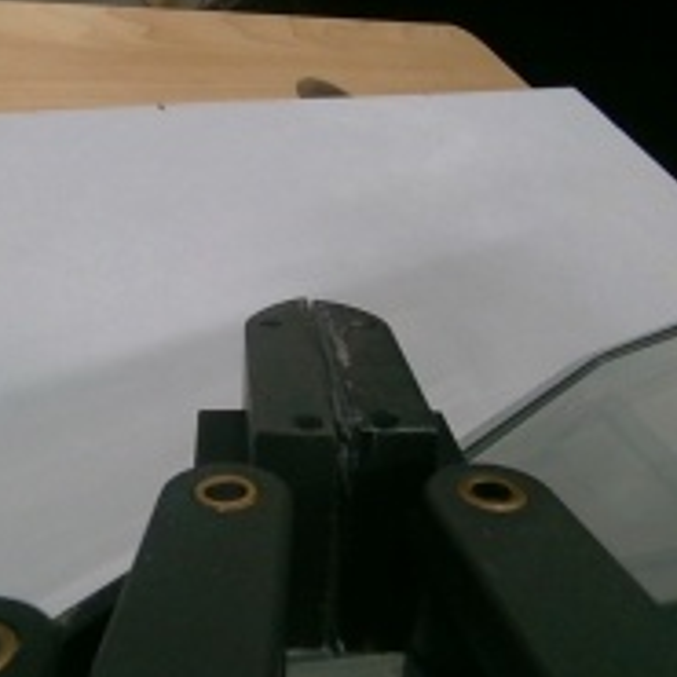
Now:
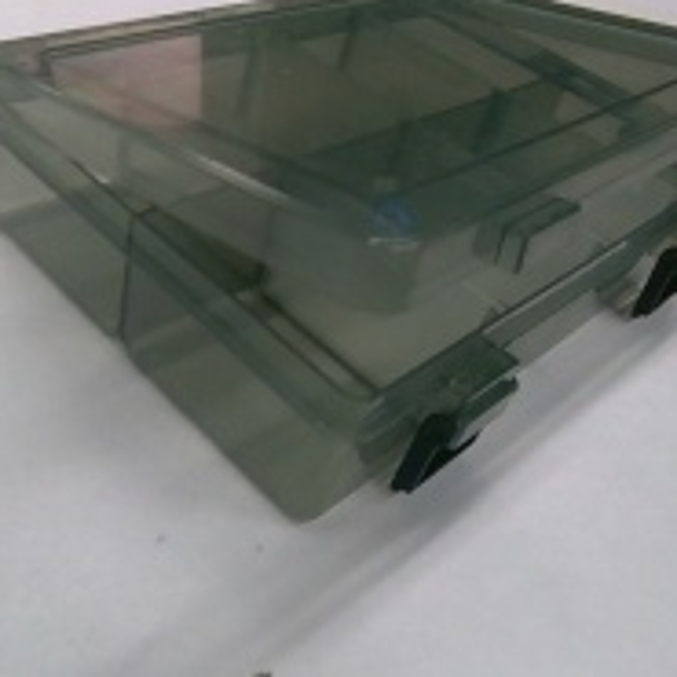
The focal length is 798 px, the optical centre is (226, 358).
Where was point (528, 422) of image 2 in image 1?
out of view
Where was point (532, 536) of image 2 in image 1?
out of view
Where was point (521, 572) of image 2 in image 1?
out of view
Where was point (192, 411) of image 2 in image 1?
out of view
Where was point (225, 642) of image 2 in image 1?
out of view
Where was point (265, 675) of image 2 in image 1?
out of view
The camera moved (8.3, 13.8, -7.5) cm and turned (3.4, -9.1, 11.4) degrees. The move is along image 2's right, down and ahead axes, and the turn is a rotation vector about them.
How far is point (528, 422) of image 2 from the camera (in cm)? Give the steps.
In image 1: out of view, so can't triangulate
Estimated depth ~ 20.6 cm
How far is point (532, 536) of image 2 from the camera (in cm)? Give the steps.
In image 1: out of view, so can't triangulate
Estimated depth ~ 17.9 cm
